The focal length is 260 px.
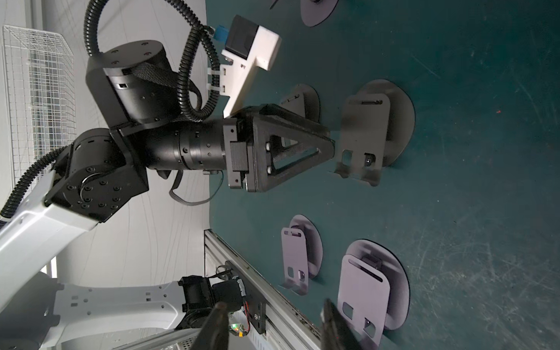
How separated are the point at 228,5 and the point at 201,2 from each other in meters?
0.196

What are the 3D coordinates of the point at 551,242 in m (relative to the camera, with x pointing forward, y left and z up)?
(0.175, -0.175, -0.041)

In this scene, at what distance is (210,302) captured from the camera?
0.508 meters

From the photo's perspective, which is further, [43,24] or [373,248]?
[43,24]

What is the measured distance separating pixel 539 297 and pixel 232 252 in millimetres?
559

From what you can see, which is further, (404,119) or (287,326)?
(287,326)

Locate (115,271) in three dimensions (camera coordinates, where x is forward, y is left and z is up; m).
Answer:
(0.700, 0.458, -0.247)

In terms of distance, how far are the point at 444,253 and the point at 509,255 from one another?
44 millimetres

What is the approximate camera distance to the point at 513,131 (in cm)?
18.7

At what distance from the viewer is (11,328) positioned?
30.4 centimetres

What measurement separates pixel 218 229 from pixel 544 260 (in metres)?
0.643

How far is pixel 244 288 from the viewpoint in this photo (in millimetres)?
556

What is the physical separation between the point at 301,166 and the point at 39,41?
67.7 cm

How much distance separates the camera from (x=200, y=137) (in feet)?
0.804

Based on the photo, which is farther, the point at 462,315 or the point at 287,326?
the point at 287,326

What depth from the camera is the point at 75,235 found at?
262 millimetres

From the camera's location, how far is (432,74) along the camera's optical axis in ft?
0.758

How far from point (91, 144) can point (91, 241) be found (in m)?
0.567

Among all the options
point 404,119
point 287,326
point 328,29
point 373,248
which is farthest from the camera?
point 287,326

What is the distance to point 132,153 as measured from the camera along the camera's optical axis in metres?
0.237

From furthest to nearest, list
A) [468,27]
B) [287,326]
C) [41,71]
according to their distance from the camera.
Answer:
[41,71] → [287,326] → [468,27]

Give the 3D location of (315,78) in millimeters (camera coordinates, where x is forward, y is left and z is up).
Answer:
(358, -49, 125)

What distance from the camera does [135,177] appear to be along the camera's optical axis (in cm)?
24.4
